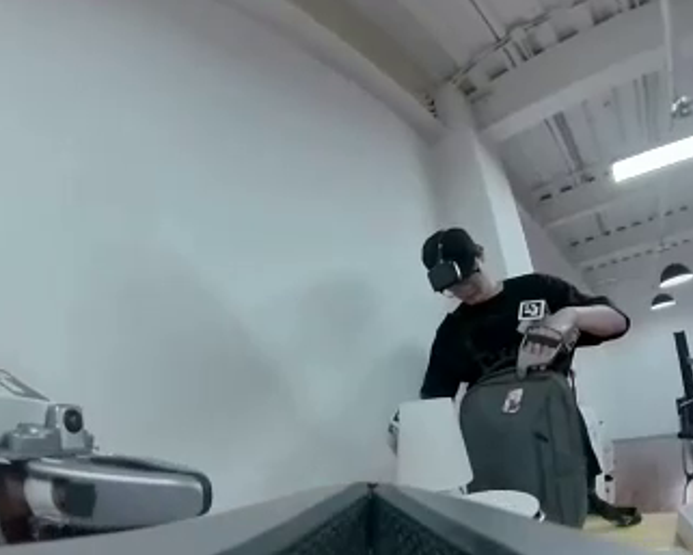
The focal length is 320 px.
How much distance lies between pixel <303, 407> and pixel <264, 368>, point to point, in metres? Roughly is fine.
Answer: 0.14
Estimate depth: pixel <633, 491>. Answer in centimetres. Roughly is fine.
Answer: 178
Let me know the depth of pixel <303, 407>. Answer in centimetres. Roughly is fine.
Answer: 78
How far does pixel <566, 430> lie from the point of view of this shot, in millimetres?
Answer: 599
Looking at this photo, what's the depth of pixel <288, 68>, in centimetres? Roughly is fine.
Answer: 123
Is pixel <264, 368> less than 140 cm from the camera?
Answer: Yes.
